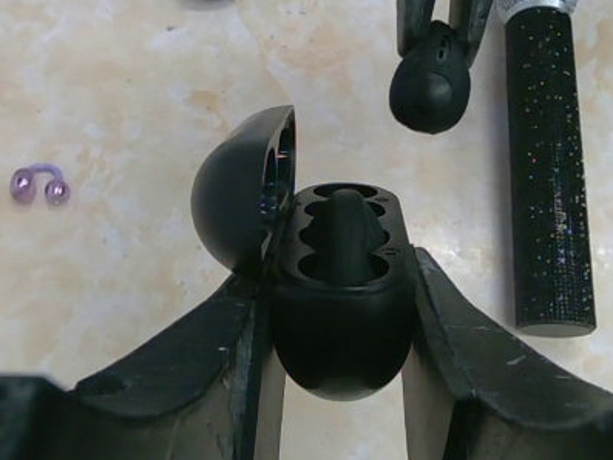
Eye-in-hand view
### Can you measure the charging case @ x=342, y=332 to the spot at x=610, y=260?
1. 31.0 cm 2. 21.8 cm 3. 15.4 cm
1

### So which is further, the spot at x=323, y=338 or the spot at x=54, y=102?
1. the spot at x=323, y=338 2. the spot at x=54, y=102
2

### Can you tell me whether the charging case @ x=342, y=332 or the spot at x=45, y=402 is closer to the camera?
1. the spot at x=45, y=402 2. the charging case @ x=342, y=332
1

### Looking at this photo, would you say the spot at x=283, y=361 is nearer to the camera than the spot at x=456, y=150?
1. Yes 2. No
1

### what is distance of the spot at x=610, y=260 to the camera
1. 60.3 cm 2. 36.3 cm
2

